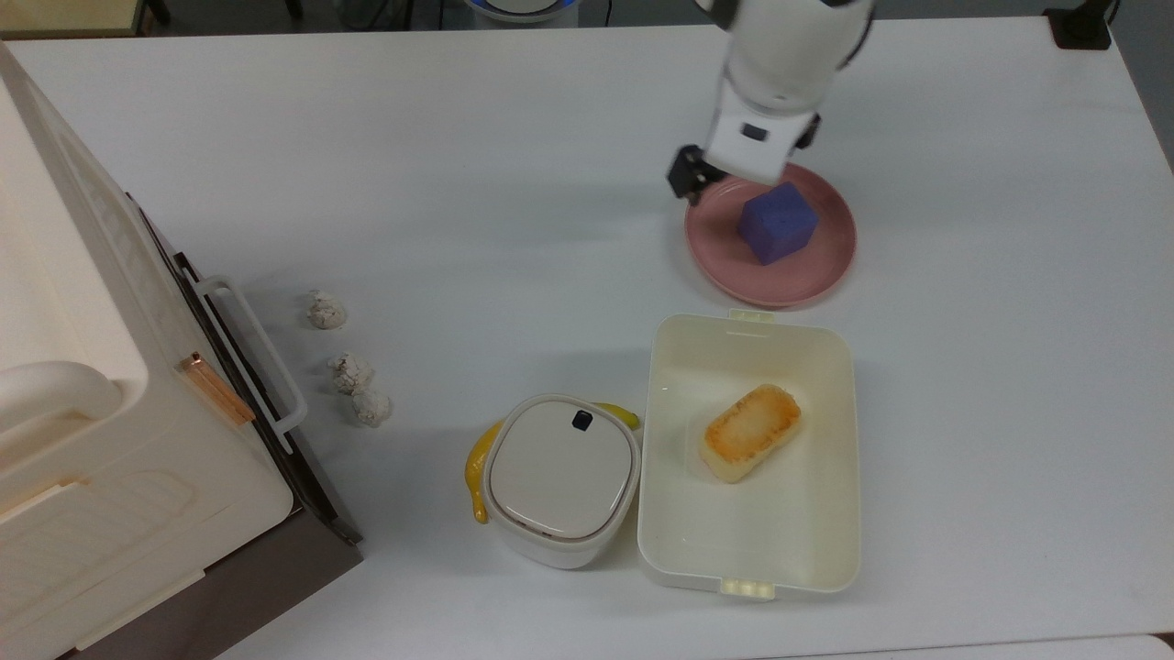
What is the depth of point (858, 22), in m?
0.560
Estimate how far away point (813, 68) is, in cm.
59.5
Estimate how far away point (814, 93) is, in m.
0.642
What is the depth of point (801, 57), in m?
0.585
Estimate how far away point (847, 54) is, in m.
0.591
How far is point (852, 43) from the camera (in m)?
0.580
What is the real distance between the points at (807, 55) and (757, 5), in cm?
5.1
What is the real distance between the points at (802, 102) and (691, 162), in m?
0.146
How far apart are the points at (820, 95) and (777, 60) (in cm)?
6.7
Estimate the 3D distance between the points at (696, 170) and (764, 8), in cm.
21.0
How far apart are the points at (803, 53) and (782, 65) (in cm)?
2.1
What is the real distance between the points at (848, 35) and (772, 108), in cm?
10.0
